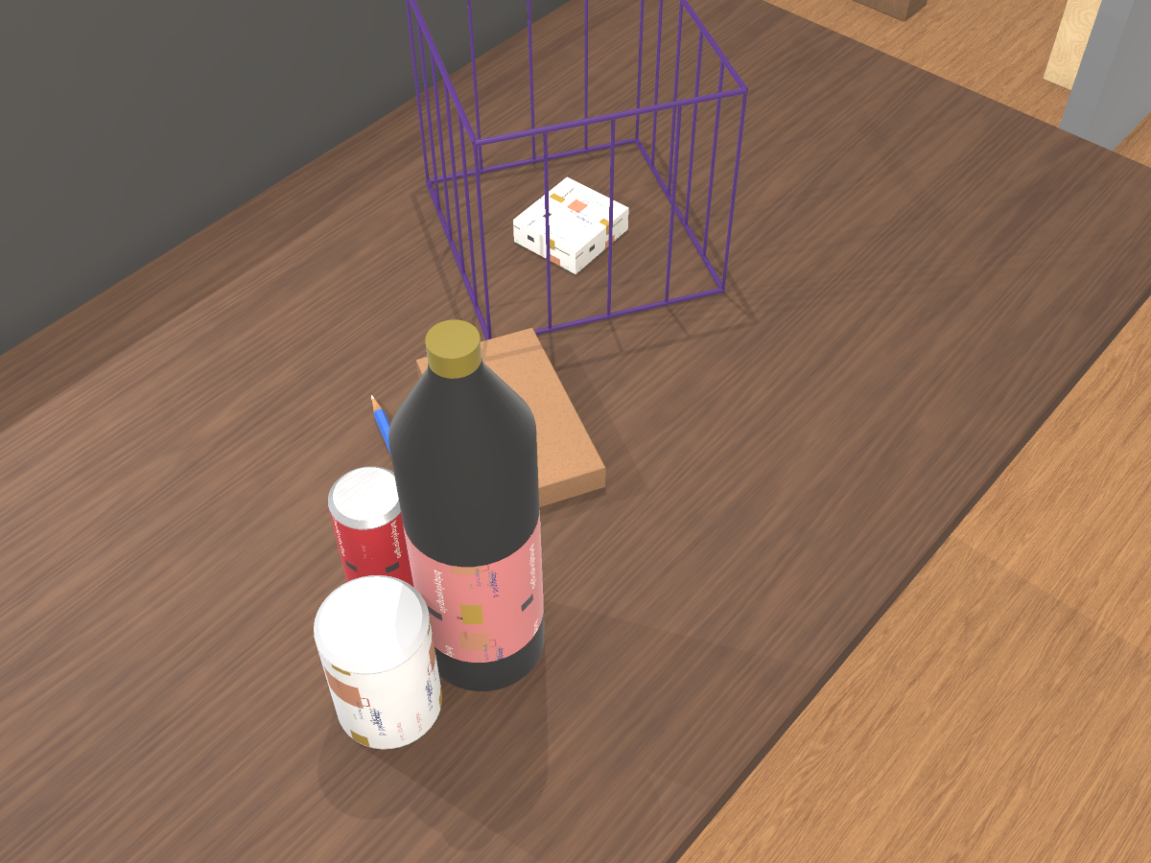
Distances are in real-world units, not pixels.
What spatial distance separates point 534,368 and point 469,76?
471 millimetres

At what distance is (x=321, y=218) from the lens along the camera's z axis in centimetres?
125.0

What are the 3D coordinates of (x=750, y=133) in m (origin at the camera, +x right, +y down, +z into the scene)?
(0.182, -0.309, 1.336)

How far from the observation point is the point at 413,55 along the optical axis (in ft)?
3.839

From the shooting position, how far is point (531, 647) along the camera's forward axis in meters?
0.904

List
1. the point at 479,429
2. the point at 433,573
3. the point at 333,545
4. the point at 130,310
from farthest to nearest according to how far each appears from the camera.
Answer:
the point at 130,310 > the point at 333,545 > the point at 433,573 > the point at 479,429

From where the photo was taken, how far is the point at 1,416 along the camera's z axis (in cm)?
108.5

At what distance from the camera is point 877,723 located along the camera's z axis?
1920mm

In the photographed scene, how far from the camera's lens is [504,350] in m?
1.097

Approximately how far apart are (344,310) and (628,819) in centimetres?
54.2

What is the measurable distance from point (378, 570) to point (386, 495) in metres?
0.058

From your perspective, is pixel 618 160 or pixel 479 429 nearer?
pixel 479 429

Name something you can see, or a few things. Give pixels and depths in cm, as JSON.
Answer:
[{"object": "box", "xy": [571, 224], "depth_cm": 120.0}]

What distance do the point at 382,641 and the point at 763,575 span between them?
31.2 centimetres

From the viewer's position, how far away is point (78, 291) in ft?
3.810

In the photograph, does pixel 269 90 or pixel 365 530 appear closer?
pixel 365 530

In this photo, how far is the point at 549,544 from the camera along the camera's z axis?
0.997 meters

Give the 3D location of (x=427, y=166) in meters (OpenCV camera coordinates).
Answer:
(-0.146, -0.261, 1.266)
